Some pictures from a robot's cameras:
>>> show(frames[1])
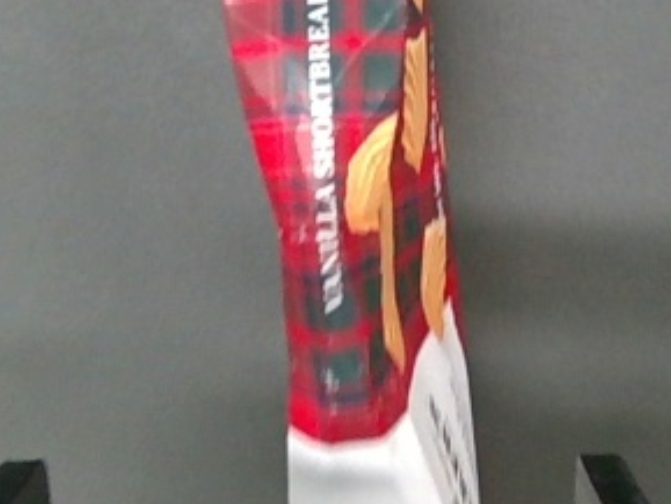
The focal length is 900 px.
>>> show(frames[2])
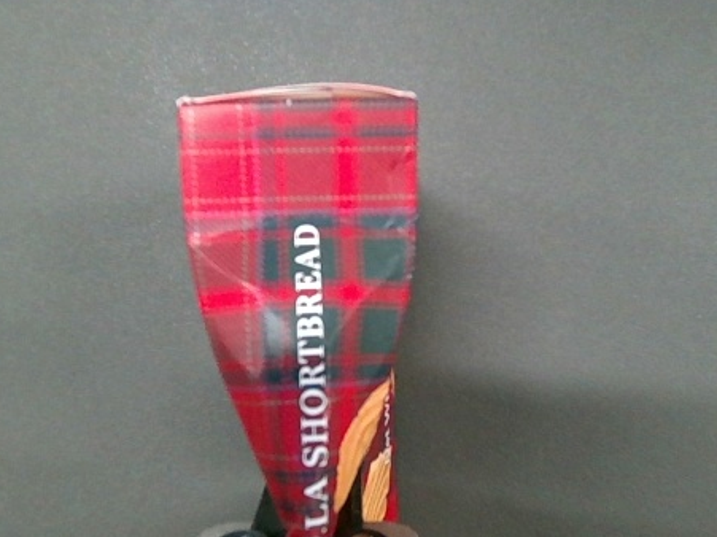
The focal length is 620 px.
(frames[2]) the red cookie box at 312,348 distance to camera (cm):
10
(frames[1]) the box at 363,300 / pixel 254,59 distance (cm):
6
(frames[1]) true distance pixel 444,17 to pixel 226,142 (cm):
8
